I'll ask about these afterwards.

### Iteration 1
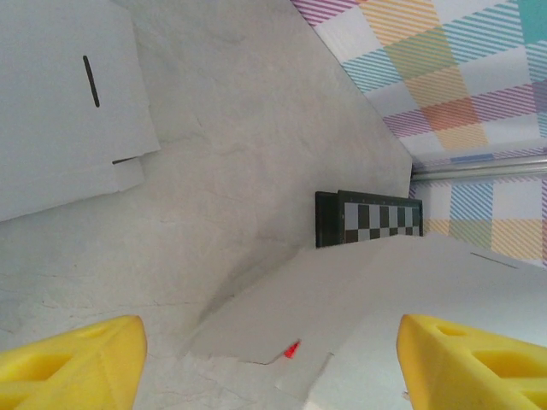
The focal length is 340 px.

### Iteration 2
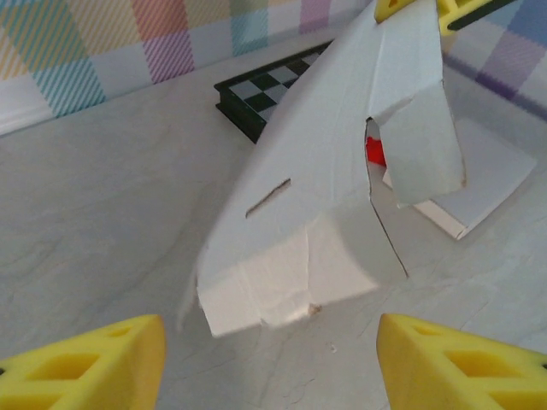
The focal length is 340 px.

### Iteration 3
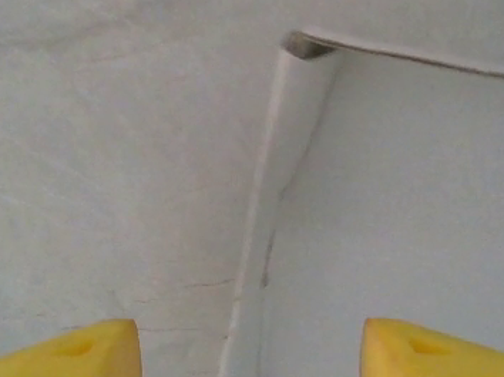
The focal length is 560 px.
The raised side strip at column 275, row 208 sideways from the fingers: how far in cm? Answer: 1.0 to the right
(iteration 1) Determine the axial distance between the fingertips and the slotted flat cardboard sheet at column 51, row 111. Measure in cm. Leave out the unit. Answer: 18.2
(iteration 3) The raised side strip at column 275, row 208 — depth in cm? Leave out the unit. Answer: 20.4
